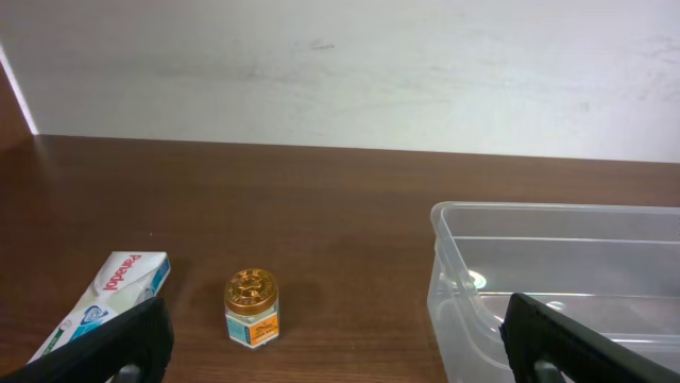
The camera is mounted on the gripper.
Q: If I crop the image to keep only what lies left of the gripper, will the gold lid still be in the crop?
[A] no
[B] yes
A: B
Q: Suppose the picture is shown in a mirror. Does the box at (133, 272) then appear on the right?
[A] yes
[B] no
A: A
